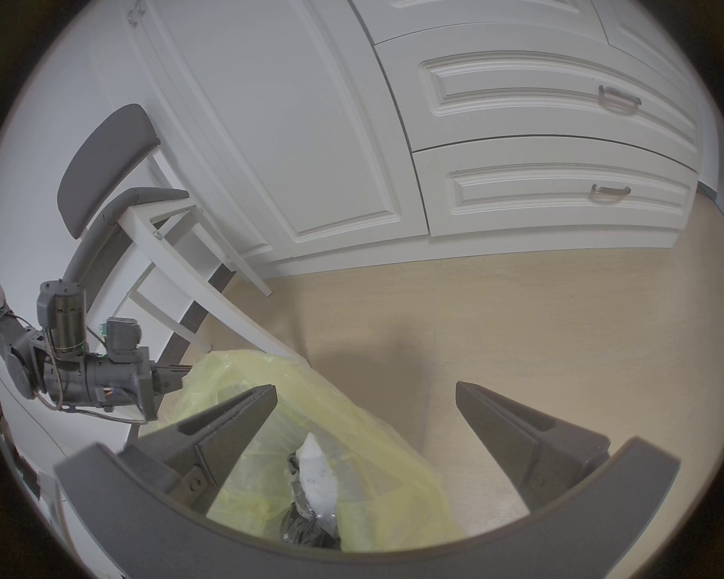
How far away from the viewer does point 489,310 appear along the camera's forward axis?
13.21 inches

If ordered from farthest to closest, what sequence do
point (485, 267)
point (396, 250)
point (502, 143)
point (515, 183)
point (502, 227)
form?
point (396, 250), point (485, 267), point (502, 227), point (515, 183), point (502, 143)

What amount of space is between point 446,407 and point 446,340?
11.8 cm

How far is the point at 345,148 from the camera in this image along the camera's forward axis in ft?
0.998

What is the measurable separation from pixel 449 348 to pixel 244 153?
0.580 m

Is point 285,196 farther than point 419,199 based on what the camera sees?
Yes

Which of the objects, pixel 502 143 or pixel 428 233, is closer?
pixel 502 143

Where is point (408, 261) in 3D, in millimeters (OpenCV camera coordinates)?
(122, -73, 499)

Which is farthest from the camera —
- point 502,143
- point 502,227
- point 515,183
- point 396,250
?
point 396,250

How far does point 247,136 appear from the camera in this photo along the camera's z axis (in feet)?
0.993

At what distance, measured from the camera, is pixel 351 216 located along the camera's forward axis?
1.387 feet

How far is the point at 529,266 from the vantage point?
34.9cm

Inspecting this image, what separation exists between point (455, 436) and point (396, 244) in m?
0.406

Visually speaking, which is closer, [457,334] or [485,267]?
[457,334]

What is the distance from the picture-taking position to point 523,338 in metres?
0.275

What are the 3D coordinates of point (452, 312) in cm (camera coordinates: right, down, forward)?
(18.1, 4.6, 36.7)

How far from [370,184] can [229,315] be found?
0.338m

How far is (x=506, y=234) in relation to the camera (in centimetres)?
35.4

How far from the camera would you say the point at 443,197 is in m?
0.332

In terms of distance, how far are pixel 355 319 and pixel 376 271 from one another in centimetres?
14.9

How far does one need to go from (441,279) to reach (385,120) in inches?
13.27

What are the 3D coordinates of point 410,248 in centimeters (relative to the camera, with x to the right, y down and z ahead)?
(11.8, -9.9, 46.2)

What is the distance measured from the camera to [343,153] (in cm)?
31.2
